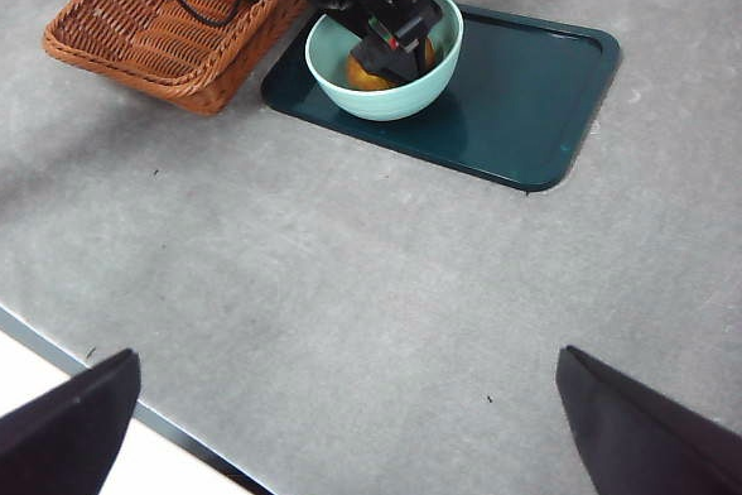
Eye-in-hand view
You're looking through the wrist camera. How would you move to aim straight at the mint-green bowl at x=331, y=42? -> 0.014 metres to the left, 0.047 metres up
Please find the distance between the dark rectangular plate at x=510, y=120 and the gripper's fingertips. -> 0.355 metres
distance from camera to the mint-green bowl at x=331, y=42? -> 0.454 metres
